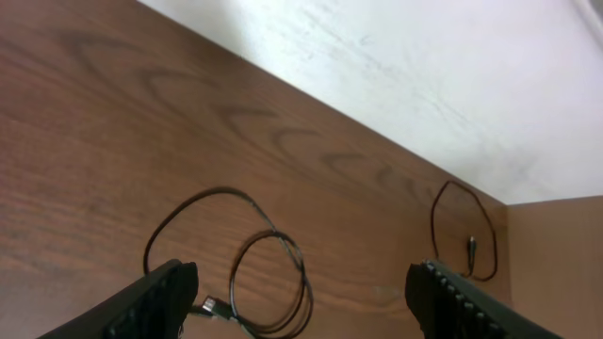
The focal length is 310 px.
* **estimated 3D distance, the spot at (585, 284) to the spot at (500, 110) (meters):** 0.546
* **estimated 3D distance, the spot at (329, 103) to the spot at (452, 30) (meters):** 0.242
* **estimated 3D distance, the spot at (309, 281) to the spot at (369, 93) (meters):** 0.327
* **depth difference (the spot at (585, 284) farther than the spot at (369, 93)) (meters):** 0.194
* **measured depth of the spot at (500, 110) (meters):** 0.509
